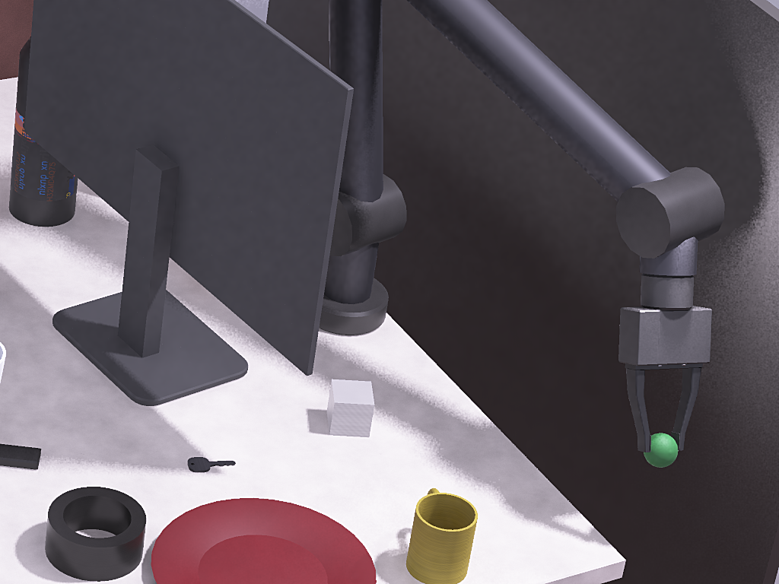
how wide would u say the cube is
0.06 m
